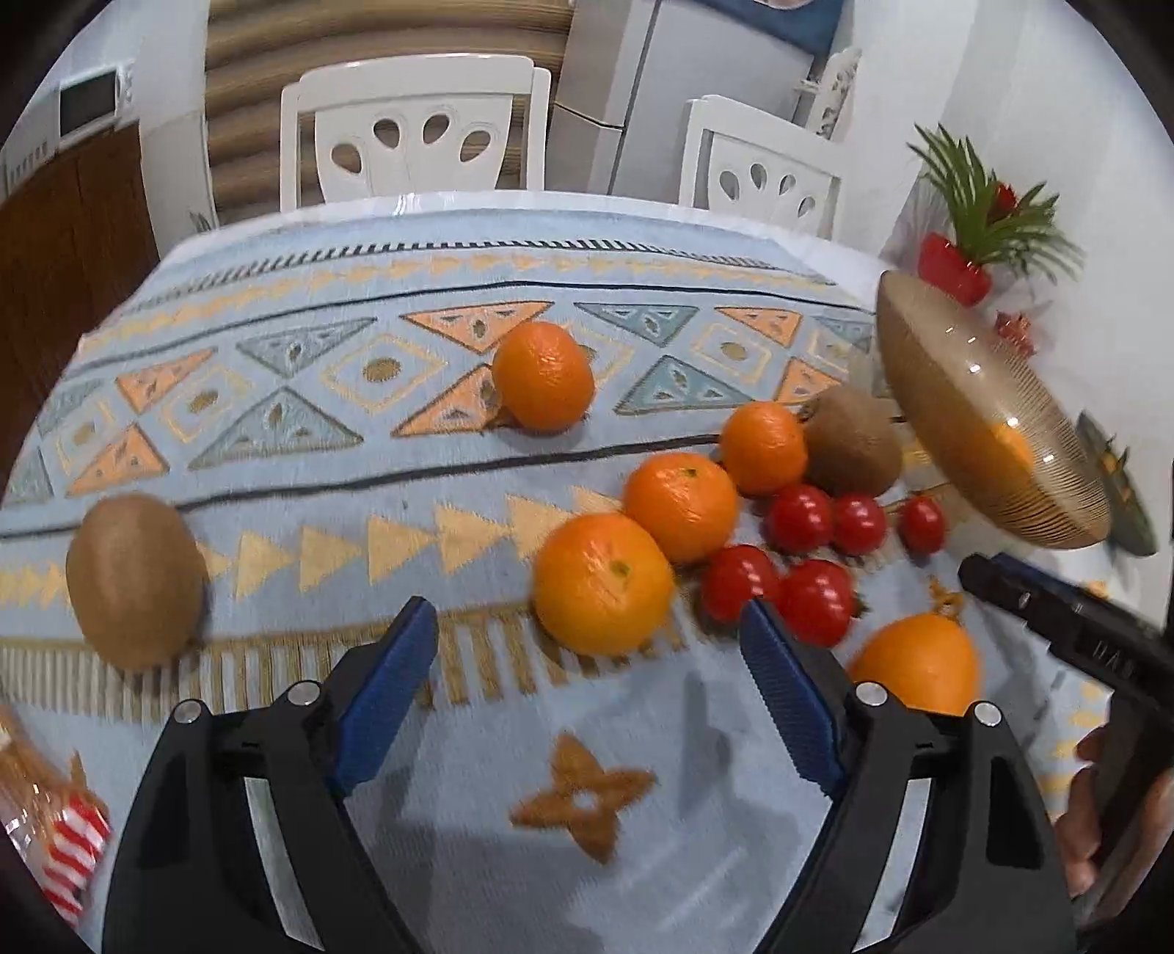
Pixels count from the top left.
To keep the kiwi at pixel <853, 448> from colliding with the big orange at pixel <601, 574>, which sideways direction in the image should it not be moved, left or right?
Left
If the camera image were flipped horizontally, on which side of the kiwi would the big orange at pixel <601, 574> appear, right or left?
Right
